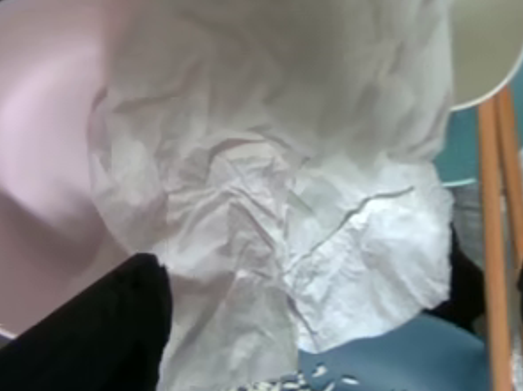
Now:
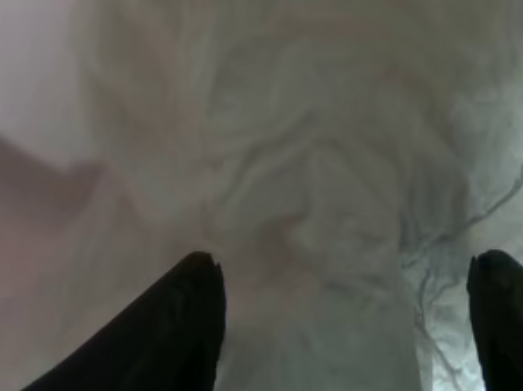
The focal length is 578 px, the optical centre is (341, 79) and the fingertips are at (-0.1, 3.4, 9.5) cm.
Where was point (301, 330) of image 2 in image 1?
[224, 306]
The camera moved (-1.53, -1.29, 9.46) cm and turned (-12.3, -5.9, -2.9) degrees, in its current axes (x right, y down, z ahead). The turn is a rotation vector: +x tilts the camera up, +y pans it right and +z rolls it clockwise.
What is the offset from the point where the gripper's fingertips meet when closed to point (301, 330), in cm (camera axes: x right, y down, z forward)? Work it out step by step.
Same point in image 1: (224, 306)
Lens distortion: small
Corrected for the turn = (224, 306) rotated by (12.3, 5.9, 2.9) degrees = (282, 165)
Disparity in y = 165 - 330 = -165 px
Pixels from centre = 165 - 79 = 86 px
Depth = (focal length * move down - pixels from centre * move ahead) / disparity = (578 * (-1.29) - 86 * 9.46) / (-165) = (-745.62 - 813.56) / (-165) = -1559.18 / (-165) = 9.4 cm
Right of the camera = (x - centre x) * depth / focal length = (301 - 341) * 9.4 / 578 = -0.7 cm
Down from the camera = (y - centre y) * depth / focal length = (330 - 79) * 9.4 / 578 = 4.1 cm
From the fingertips = (right, down, depth) - fingertips = (-0.7, 4.1, 9.4) - (-0.1, 3.4, 9.5) = (-0.6, 0.7, -0.1) cm
Is that point where the fingertips would close? yes
